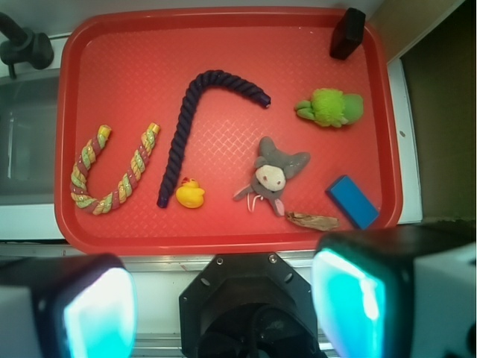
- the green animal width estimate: 1.8 inches
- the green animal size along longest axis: 3.1 inches
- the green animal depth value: 11.2 inches
